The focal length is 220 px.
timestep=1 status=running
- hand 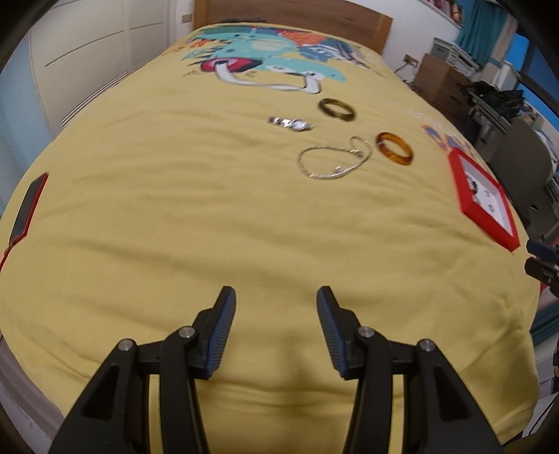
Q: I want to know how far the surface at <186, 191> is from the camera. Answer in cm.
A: 22.0 cm.
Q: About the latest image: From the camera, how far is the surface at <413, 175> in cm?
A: It's 29.1 cm away.
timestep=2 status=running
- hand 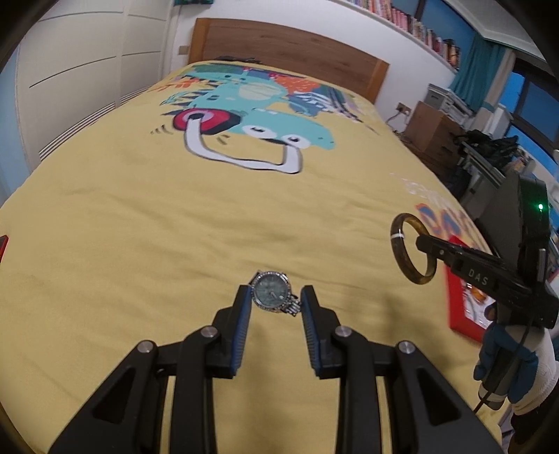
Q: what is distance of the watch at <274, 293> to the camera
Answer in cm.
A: It's about 11.7 cm away.
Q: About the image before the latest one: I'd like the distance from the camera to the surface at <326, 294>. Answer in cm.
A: Close to 10.7 cm.
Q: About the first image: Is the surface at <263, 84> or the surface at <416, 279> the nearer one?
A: That would be the surface at <416, 279>.
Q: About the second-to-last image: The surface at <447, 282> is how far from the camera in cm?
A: Depth: 19.7 cm.
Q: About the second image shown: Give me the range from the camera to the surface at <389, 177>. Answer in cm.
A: About 49.6 cm.
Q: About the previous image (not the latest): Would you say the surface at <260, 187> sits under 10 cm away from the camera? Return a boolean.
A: False
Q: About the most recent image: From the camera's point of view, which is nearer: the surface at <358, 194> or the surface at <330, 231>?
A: The closer one is the surface at <330, 231>.
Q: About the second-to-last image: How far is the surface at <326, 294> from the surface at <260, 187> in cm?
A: Approximately 15.9 cm.
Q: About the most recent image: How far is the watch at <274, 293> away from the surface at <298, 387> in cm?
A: Roughly 12.4 cm.
